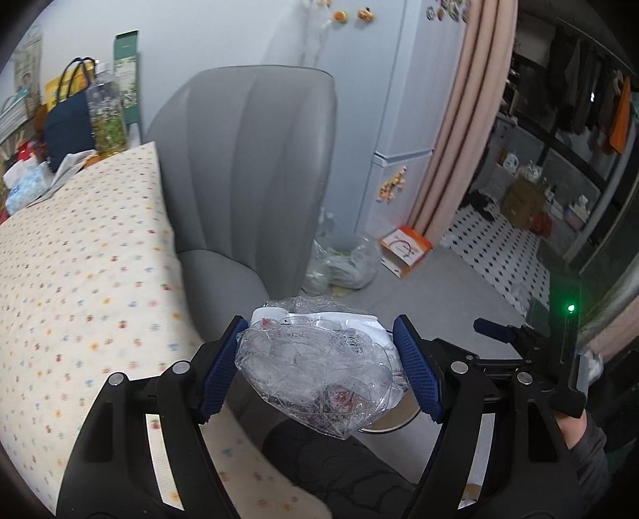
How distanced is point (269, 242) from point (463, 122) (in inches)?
40.60

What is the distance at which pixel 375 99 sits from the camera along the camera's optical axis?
727mm

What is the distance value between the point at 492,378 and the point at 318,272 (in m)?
0.927

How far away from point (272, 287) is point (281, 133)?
311 millimetres

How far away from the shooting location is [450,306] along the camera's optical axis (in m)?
1.122

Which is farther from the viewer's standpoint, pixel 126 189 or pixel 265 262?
pixel 265 262

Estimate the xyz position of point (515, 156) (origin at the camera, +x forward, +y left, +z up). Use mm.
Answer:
(1844, -2102, 1064)

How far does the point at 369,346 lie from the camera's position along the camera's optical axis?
0.098 m

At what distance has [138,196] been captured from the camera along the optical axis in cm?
27.5

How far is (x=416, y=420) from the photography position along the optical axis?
0.734 m

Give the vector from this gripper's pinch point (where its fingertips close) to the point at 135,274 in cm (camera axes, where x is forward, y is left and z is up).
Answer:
(5.6, 17.6, 1.7)

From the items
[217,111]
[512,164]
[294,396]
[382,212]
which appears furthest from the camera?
[512,164]

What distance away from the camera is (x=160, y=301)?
0.577ft

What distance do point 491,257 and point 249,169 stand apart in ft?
5.646

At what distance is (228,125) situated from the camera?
44.4 cm

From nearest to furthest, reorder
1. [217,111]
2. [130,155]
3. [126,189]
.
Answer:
[126,189]
[130,155]
[217,111]

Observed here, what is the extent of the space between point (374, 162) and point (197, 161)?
2.098 feet

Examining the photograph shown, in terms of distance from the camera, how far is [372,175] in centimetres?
90.7

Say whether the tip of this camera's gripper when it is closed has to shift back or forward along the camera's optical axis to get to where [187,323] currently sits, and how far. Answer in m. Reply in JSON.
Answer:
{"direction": "forward", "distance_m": 0.057}

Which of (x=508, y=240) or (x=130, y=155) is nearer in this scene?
(x=130, y=155)

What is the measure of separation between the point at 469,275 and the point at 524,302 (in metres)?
0.509

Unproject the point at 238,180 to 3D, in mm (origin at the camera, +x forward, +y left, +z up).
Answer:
(485, 172, 161)

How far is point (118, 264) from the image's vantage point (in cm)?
18.9

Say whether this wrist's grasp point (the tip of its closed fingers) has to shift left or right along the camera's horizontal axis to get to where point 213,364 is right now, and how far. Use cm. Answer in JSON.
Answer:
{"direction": "left", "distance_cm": 3.8}

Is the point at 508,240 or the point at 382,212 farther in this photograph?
the point at 508,240

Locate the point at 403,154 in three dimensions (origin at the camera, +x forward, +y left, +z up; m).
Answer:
(0.883, -0.334, 0.404)

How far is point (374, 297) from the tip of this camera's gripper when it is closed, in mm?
1027
